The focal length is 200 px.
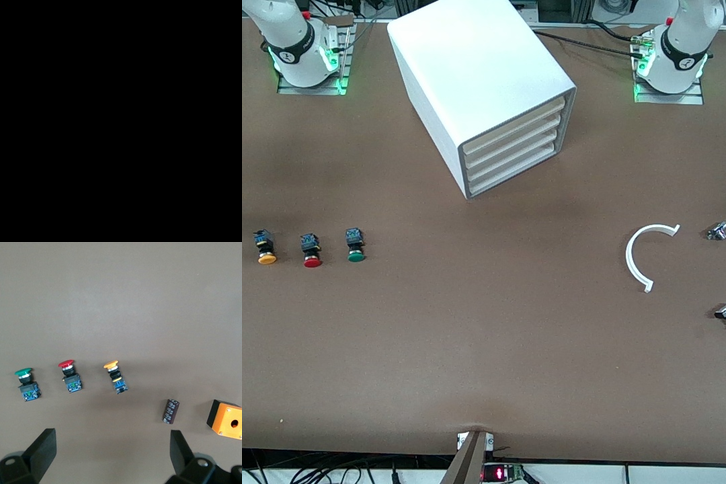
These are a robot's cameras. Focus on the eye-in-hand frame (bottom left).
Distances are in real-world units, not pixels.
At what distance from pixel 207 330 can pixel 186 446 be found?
0.459 m

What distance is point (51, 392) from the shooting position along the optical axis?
0.520 metres

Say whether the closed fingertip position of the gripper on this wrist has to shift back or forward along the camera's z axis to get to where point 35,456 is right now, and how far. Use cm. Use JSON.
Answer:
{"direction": "back", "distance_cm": 4.6}

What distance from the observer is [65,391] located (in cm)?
52.1

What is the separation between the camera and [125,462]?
1.830 ft

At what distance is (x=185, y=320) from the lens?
507mm

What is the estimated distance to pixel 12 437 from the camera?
532 mm

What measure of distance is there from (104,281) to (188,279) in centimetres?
21.5

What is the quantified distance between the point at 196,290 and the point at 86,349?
12.82 inches

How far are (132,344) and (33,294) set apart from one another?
272mm

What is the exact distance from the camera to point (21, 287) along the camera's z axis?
0.479 m

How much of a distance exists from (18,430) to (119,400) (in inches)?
11.16

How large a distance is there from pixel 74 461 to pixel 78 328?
1.209ft

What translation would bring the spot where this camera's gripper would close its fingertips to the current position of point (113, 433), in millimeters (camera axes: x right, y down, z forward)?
(-15, 137, 379)

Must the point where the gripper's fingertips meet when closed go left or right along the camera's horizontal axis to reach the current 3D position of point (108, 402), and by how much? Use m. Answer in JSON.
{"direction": "left", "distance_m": 0.028}

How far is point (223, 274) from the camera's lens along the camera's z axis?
1.620 feet

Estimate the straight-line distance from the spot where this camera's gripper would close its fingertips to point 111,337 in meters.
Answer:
0.365

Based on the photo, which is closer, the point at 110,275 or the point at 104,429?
the point at 110,275

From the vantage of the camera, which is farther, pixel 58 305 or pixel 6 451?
pixel 6 451

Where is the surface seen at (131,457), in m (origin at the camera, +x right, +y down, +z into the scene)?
(0.030, 0.272, 0.556)

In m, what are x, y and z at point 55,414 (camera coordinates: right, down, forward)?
(-0.177, 0.139, 0.529)

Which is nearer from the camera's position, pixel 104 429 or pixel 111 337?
pixel 111 337

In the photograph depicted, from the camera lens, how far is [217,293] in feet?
1.640

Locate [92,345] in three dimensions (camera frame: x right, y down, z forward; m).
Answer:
(-0.073, -0.045, 0.506)

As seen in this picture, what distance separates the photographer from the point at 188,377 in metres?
0.530
